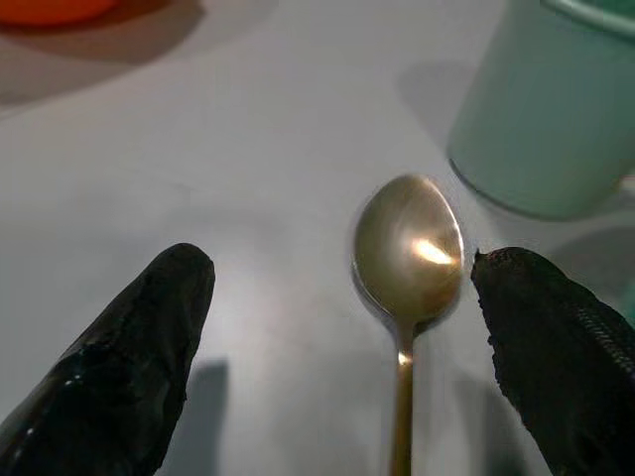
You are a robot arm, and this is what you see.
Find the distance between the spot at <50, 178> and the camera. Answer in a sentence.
It's 15.4 cm away.
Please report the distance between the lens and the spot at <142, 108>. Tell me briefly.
Looks like 18.7 cm.
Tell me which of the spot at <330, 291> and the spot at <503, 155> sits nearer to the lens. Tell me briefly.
Going with the spot at <330, 291>.
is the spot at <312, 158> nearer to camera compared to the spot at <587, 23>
Nope.
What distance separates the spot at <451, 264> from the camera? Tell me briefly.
Around 14.0 cm.
